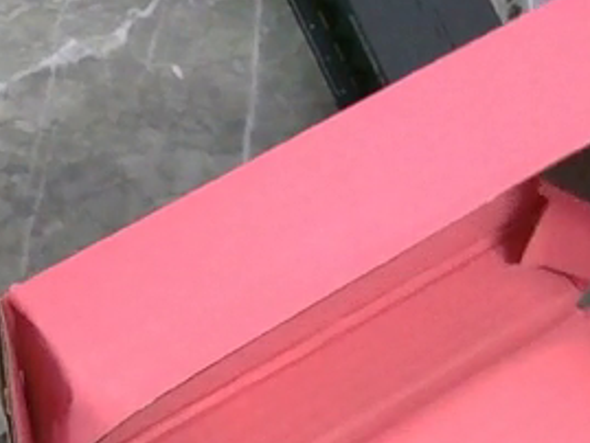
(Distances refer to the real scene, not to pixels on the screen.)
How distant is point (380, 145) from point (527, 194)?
83mm

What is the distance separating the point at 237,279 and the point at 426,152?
3.3 cm

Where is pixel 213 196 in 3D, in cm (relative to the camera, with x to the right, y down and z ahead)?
(-1.1, -0.3, 12.4)

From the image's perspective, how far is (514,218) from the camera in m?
0.213

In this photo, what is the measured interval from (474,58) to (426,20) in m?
0.283

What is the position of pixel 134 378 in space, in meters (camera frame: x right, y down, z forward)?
(-0.018, 0.018, 0.107)

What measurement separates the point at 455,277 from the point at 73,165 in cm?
13.7

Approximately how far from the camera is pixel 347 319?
205 mm

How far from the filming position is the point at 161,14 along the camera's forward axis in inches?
13.85

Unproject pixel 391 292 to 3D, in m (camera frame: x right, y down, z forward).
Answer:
(0.019, 0.016, 0.209)

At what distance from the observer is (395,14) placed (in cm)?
40.7

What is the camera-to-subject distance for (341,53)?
39.8 centimetres

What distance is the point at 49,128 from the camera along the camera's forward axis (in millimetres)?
298

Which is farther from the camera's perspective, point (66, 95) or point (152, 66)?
point (152, 66)

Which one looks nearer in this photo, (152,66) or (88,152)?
(88,152)

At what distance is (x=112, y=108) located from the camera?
0.320 meters

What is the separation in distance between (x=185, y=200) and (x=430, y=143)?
0.112 feet

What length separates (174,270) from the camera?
11.6cm

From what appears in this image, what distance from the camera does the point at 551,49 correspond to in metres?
0.147

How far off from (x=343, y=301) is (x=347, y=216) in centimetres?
7.8
